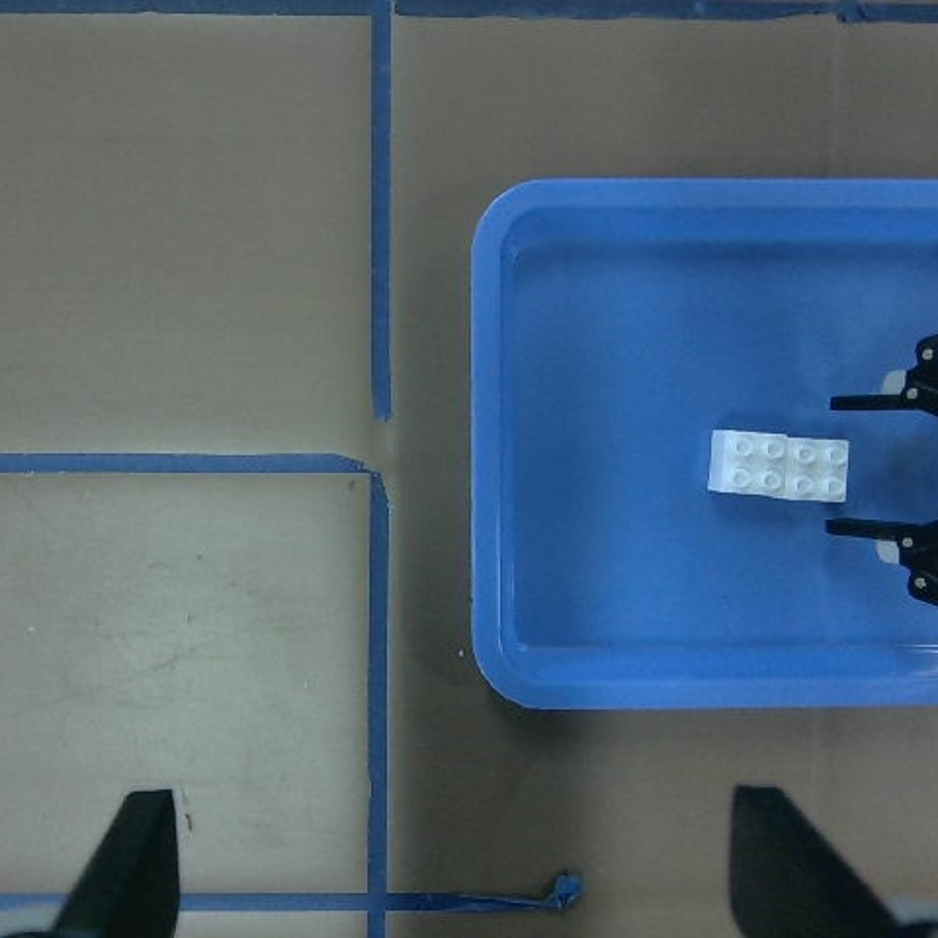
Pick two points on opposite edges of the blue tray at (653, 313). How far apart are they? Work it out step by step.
Actual span ~ 26.2 cm
Opposite edges: (740, 180), (740, 704)
Span in the image = 704 - 180 = 524 px
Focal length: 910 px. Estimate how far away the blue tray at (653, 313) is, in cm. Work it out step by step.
Depth = focal length * actual span / span in the image = 910 * 26.2 / 524 = 45.5 cm
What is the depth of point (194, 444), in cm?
48.2
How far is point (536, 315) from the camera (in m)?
0.480
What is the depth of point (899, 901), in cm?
49.8
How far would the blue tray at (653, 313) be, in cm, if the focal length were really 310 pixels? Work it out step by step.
Depth = focal length * actual span / span in the image = 310 * 26.2 / 524 = 15.5 cm
